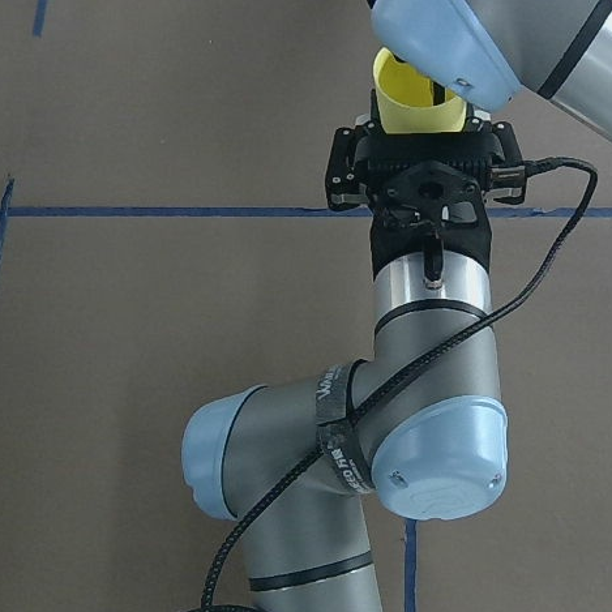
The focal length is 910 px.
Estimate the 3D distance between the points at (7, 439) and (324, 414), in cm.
43.8
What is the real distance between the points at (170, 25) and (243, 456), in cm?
61.7
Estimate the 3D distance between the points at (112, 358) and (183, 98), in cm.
28.3
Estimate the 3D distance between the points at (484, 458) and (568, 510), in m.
0.331
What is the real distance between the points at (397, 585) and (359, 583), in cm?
25.3
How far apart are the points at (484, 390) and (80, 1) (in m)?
0.724
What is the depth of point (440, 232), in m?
0.553
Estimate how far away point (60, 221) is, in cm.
89.1
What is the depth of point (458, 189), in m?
0.531
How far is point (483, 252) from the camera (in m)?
0.578
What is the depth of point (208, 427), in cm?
54.9
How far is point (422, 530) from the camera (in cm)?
78.9
